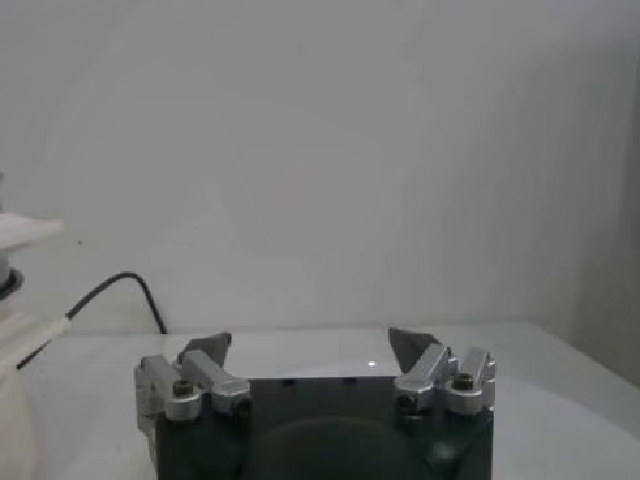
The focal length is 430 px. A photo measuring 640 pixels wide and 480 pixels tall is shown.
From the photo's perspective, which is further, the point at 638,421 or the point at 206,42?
the point at 206,42

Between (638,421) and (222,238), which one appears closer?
(638,421)

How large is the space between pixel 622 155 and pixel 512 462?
46.2 centimetres

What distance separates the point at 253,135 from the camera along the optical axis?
0.537 metres

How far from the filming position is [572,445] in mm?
334

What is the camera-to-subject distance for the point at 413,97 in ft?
1.793

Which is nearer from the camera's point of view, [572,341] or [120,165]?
[120,165]

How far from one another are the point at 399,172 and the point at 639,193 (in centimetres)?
33.1

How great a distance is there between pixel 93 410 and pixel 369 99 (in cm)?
46.0

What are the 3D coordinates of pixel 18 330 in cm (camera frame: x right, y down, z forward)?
(-16.6, 5.0, 22.6)

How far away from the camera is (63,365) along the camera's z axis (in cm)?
48.2

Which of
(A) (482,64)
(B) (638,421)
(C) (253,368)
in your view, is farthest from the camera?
(A) (482,64)

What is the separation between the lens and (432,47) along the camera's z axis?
54.0cm

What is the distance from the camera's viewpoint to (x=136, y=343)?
1.765 ft

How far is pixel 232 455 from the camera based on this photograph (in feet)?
0.393

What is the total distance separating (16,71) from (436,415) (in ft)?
2.018

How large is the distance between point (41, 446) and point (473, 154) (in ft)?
1.838

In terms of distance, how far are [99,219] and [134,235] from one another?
0.049 m

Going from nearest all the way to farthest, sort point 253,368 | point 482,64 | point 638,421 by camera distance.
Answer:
point 638,421 → point 253,368 → point 482,64

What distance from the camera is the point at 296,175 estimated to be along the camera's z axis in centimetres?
54.8

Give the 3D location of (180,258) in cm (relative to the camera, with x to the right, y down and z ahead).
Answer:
(-18.3, 2.5, 55.2)

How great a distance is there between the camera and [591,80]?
0.563 m

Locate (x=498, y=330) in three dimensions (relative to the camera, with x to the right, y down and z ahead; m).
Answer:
(0.233, 0.119, 0.570)
